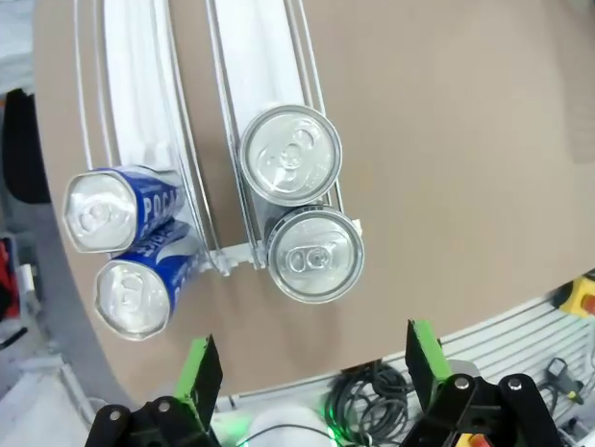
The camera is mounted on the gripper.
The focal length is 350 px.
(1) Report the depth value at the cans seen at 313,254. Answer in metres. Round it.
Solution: That's 0.19 metres.
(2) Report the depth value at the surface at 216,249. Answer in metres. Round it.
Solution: That's 0.33 metres.
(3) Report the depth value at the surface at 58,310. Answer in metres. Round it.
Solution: That's 1.20 metres.
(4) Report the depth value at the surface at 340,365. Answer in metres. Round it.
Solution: That's 0.37 metres.
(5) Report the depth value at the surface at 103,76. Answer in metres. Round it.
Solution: That's 0.29 metres.
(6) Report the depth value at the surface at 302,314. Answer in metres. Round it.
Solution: That's 0.35 metres.
